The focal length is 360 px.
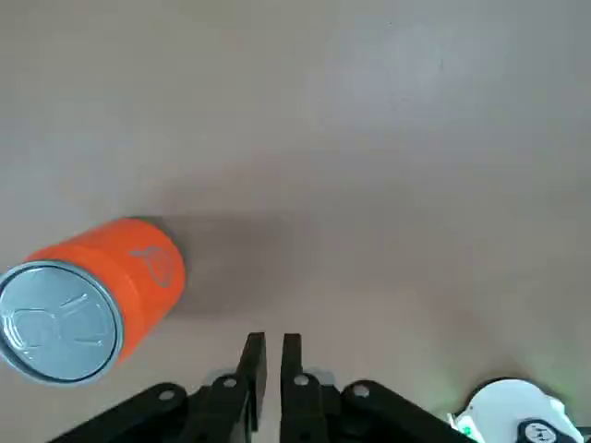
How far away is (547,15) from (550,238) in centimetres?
34.1

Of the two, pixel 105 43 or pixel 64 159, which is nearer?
pixel 105 43

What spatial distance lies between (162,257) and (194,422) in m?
0.495

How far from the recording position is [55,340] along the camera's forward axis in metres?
0.426

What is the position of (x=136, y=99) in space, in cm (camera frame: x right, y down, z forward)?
(-25.4, -19.7, 56.3)

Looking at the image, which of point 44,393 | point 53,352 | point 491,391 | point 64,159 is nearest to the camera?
point 53,352

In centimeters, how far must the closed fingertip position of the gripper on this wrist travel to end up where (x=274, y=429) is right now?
63.5

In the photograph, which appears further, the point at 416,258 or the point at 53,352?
the point at 416,258

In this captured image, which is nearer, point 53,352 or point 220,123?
point 53,352

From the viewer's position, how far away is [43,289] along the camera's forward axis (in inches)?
16.22

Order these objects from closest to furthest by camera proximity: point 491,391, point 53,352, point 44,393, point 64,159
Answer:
point 53,352 → point 64,159 → point 491,391 → point 44,393

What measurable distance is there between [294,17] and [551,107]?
41.8 centimetres

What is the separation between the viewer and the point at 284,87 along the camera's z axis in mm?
554

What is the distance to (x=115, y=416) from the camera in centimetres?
9.4

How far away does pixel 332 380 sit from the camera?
0.646 metres

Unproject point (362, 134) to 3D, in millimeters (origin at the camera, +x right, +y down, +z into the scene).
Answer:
(104, -140, 564)

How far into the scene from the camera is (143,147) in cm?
57.9

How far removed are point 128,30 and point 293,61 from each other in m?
0.256

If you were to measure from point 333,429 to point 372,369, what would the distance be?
1.978 ft

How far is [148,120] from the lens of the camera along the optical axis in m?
0.570

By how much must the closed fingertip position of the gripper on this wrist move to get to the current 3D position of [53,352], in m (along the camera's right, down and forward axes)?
(-0.287, 0.102, 0.275)

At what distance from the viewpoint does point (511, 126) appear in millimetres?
553

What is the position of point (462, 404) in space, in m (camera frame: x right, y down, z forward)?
(0.307, 0.338, 0.659)

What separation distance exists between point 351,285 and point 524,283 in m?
0.296

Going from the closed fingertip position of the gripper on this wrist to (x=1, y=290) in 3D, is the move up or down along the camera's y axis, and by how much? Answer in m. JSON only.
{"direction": "down", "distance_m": 0.024}

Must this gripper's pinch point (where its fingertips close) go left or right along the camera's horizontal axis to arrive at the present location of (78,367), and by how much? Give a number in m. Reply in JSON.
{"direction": "left", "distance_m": 0.259}

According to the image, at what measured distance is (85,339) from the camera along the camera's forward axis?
16.71 inches
